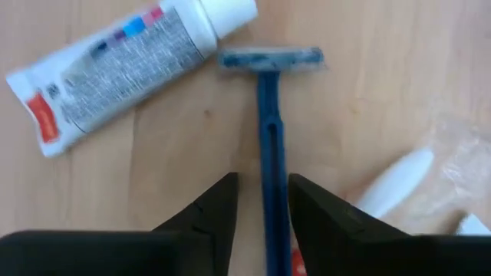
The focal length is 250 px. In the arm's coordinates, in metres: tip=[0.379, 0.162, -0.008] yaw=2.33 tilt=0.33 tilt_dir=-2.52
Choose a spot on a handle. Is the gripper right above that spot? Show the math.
Handle: pixel (273, 172)
Spot straight below the gripper: (267, 181)
Gap right in the picture ~ 0.001 m
Gap up in the picture ~ 0.006 m
Picture right, in the arm's axes = (cos(yaw), sin(yaw)) = (cos(2.33), sin(2.33)) = (-0.688, 0.725)
Picture up, in the arm's axes = (-sin(yaw), cos(yaw)) = (-0.725, -0.688)
Move = gap right * picture right + gap up * picture up = 0.001 * (-0.688, 0.725) + 0.006 * (-0.725, -0.688) = (-0.005, -0.003) m
Goal = tip + move = (0.379, 0.162) + (-0.005, -0.003) = (0.374, 0.159) m
Distance to move = sqrt((-0.005)**2 + (-0.003)**2) = 0.006 m
Lined up (within 0.02 m)? 0.006 < 0.02, so yes
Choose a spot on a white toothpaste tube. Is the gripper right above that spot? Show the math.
White toothpaste tube: pixel (96, 77)
Spot straight below the gripper: (267, 181)
Gap right in the picture ~ -0.066 m
Gap up in the picture ~ 0.042 m
Picture right, in the arm's axes = (cos(yaw), sin(yaw)) = (cos(2.33), sin(2.33)) = (-0.688, 0.725)
Picture up, in the arm's axes = (-sin(yaw), cos(yaw)) = (-0.725, -0.688)
Move = gap right * picture right + gap up * picture up = -0.066 * (-0.688, 0.725) + 0.042 * (-0.725, -0.688) = (0.015, -0.077) m
Goal = tip + move = (0.379, 0.162) + (0.015, -0.077) = (0.394, 0.085) m
Distance to move = sqrt(0.015**2 + (-0.077)**2) = 0.078 m
Lined up (within 0.02 m)? 0.078 >= 0.02, so no
